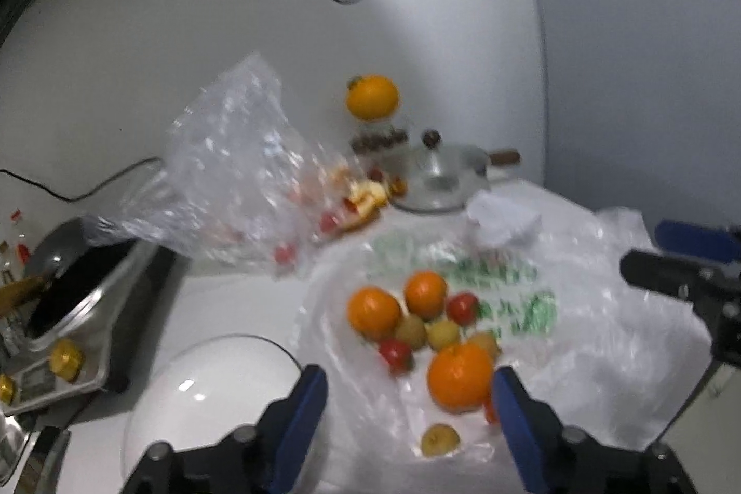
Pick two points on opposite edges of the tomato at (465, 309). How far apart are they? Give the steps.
Physical span ~ 2.6 cm
Opposite edges: (449, 299), (476, 316)
Apparent span = sqrt((476 - 449)**2 + (316 - 299)**2) = 32 px
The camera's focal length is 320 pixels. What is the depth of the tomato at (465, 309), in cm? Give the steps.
Distance from the camera = focal length * physical span / apparent span = 320 * 2.6 / 32 = 26.0 cm
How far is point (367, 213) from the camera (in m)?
0.421
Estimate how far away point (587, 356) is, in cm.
20.9
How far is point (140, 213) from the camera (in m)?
0.331
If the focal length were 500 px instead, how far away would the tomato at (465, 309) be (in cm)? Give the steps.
Distance from the camera = focal length * physical span / apparent span = 500 * 2.6 / 32 = 40.6 cm
